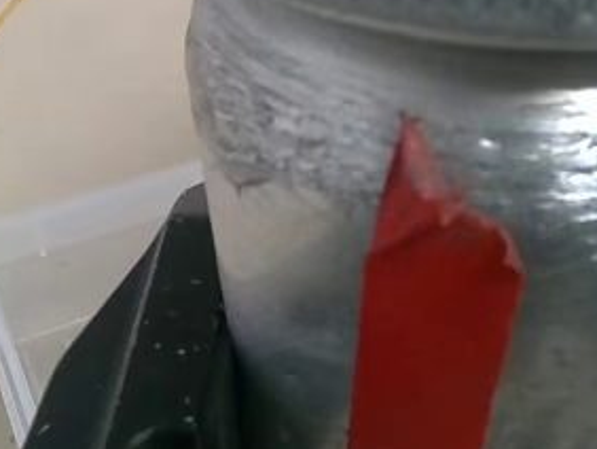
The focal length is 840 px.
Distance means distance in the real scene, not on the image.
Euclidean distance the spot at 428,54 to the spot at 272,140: 13 millimeters
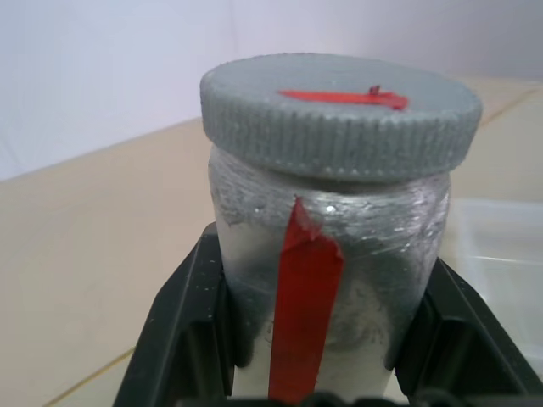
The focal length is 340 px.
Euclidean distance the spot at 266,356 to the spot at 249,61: 62 millimeters
